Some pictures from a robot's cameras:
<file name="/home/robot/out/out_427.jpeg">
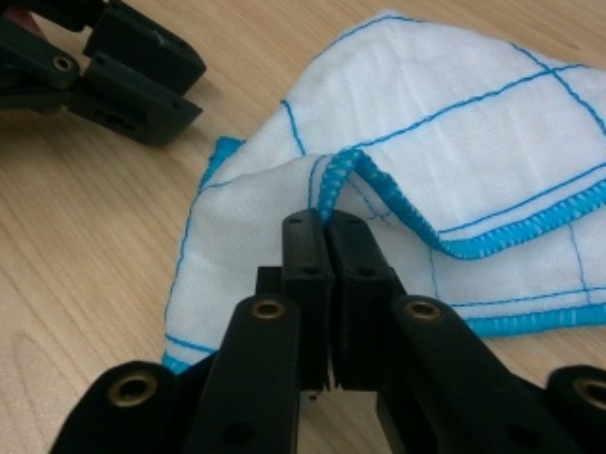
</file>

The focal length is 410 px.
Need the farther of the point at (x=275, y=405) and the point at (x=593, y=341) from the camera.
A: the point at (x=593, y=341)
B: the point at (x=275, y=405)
A: the point at (x=593, y=341)
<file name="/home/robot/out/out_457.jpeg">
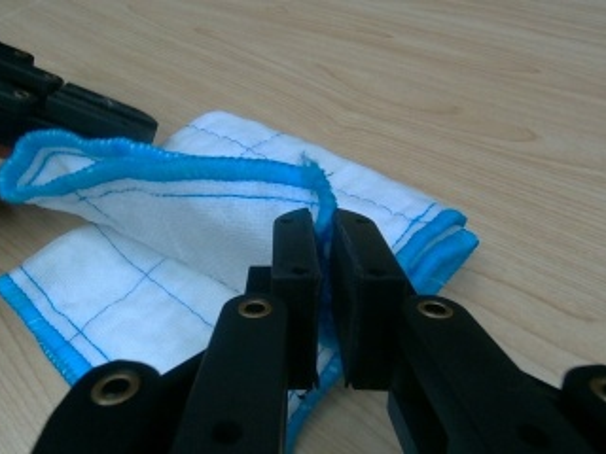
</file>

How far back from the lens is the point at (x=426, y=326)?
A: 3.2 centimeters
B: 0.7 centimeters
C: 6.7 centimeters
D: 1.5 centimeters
C: 6.7 centimeters
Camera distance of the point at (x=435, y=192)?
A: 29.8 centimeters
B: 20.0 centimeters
B: 20.0 centimeters
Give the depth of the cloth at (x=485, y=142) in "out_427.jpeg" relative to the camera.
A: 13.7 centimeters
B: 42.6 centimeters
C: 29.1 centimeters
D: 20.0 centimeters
A: 13.7 centimeters
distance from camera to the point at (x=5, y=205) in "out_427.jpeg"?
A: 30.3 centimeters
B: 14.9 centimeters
B: 14.9 centimeters
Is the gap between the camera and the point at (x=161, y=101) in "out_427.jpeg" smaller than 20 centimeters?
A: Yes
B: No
A: Yes
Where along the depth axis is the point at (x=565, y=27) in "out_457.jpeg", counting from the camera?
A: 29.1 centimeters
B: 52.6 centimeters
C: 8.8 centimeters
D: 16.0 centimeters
A: 29.1 centimeters
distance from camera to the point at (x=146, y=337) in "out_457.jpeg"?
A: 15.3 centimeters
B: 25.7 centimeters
A: 15.3 centimeters
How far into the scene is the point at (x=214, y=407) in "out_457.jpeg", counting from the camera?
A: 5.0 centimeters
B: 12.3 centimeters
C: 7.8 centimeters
A: 5.0 centimeters
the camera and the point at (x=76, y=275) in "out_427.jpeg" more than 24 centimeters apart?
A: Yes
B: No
B: No
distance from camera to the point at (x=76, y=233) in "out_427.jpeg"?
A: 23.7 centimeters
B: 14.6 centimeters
B: 14.6 centimeters
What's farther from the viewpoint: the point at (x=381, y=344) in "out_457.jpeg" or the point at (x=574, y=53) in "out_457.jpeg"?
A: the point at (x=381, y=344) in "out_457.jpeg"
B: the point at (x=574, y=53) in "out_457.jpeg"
B: the point at (x=574, y=53) in "out_457.jpeg"
